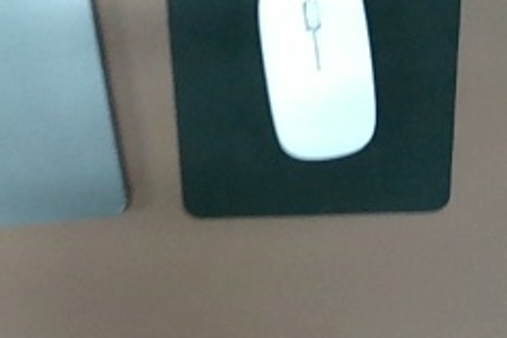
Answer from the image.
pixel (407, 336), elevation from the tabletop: 0.0 inches
